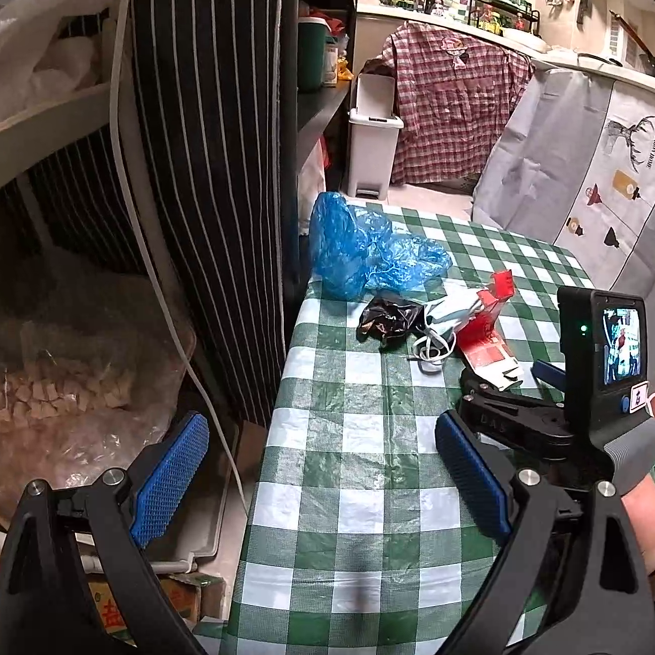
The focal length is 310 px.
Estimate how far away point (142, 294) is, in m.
0.277
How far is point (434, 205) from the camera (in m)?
1.134
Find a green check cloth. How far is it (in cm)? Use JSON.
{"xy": [366, 553], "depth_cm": 15.7}
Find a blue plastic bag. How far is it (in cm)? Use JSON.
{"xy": [357, 251], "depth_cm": 26.4}
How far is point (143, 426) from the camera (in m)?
0.219
